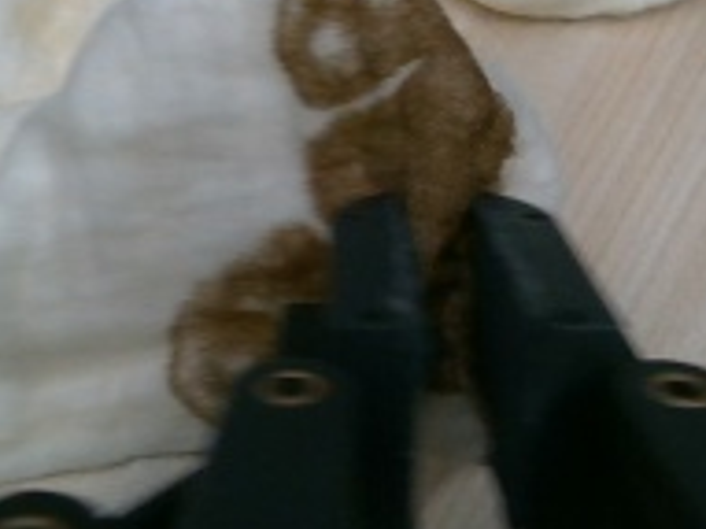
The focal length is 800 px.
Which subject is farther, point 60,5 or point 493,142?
point 60,5

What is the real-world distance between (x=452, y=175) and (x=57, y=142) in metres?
0.048

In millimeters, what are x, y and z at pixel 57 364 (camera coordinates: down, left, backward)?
(12, 36, -100)

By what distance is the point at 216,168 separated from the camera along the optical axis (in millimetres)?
96

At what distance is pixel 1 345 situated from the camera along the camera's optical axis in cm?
10.8

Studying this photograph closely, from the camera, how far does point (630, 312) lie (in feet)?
0.401

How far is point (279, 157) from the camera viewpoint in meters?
0.095

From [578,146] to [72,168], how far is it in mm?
81

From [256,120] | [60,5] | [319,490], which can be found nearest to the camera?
[319,490]

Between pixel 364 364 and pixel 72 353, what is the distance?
44 mm

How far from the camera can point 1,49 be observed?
5.54 inches

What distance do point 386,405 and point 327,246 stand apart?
2.6cm

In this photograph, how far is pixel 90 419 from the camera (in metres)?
0.099

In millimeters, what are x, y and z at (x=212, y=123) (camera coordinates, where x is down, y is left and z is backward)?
(-17, 17, -95)

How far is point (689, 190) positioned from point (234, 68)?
0.078 m

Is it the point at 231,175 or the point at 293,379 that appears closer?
the point at 293,379

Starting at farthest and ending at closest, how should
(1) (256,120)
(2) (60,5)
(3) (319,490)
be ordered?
(2) (60,5), (1) (256,120), (3) (319,490)

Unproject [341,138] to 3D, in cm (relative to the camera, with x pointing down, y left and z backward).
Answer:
(-1.5, 0.1, -9.5)

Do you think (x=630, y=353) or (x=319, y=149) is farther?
(x=319, y=149)

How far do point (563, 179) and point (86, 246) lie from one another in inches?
2.98

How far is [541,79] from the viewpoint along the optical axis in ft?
0.452

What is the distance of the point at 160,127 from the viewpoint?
95 mm

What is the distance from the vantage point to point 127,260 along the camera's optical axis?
9.7 cm
